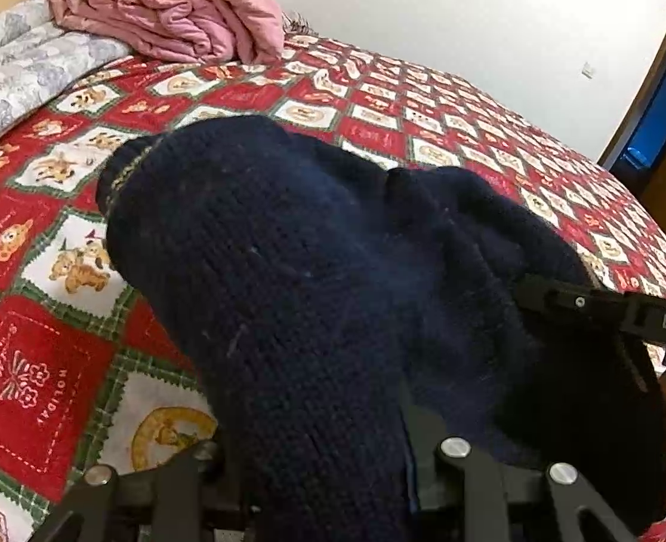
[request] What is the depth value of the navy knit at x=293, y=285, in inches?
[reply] The depth is 3.2 in.
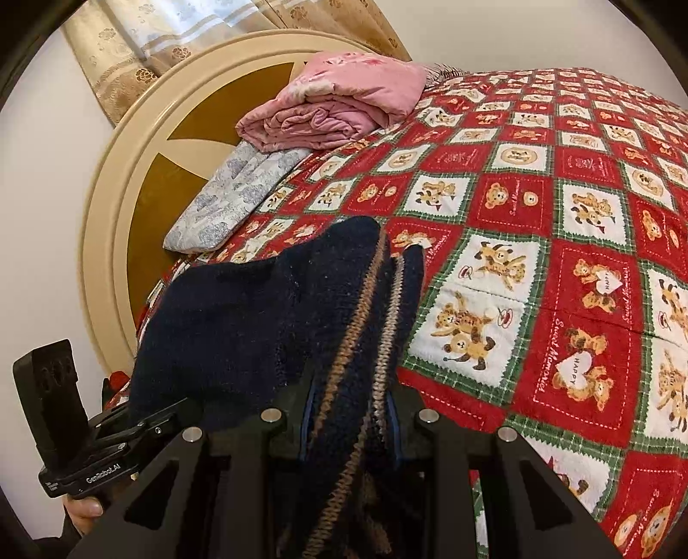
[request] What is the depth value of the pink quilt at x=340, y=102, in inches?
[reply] The depth is 20.6 in.
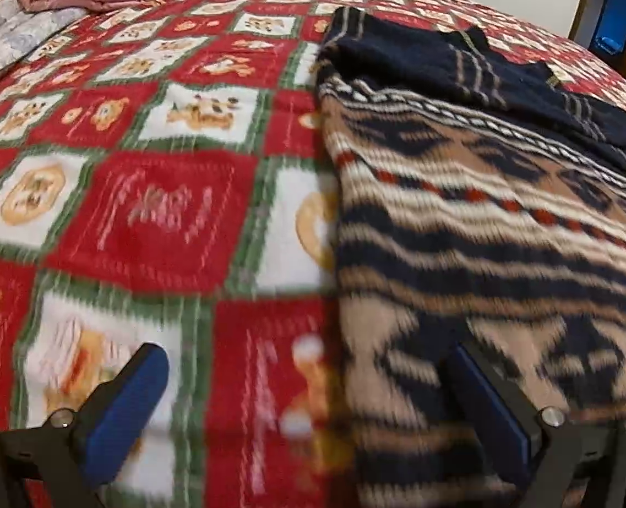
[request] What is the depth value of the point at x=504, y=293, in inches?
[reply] The depth is 4.8 in.
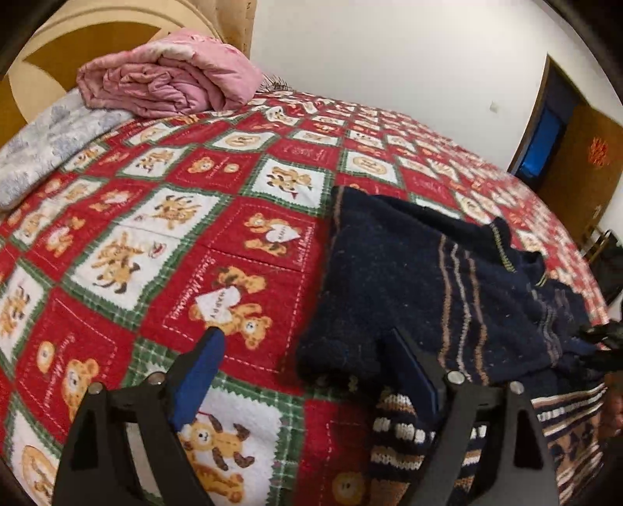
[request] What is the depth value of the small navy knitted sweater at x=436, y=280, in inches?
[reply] The depth is 6.5 in.
